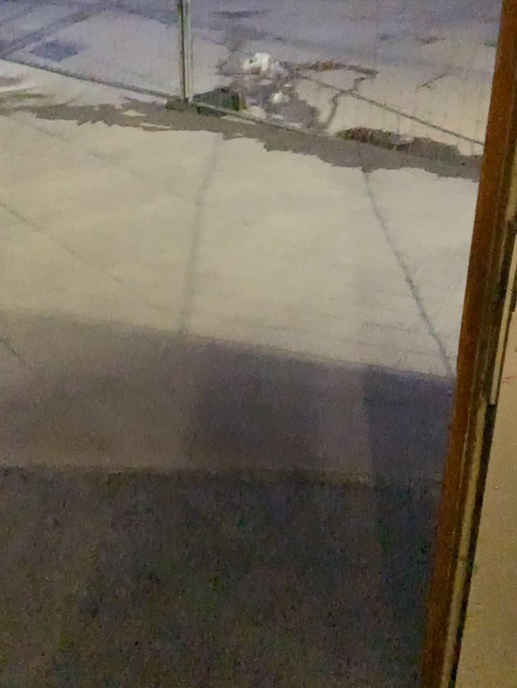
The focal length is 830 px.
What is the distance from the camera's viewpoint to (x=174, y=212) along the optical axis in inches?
169

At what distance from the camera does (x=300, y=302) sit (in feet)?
10.8

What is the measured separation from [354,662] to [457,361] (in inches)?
34.9

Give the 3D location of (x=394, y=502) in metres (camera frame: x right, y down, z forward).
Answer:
(0.35, 0.41, 2.20)

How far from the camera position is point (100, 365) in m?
2.84

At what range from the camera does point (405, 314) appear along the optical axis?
318 cm

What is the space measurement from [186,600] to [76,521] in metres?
0.39

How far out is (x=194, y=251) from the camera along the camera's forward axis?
3.80 meters

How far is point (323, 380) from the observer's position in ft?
9.01

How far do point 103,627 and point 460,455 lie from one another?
103cm

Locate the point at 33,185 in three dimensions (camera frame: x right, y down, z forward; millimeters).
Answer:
(-1310, -925, 4746)

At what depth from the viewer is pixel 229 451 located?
94.3 inches

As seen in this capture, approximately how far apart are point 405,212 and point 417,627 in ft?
8.92

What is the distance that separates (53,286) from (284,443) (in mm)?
1486

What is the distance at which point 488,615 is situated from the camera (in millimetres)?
1189

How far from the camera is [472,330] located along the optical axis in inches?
42.6

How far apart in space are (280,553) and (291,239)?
2.13 m

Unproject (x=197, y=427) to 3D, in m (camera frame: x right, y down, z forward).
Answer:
(-0.18, 0.25, 2.50)
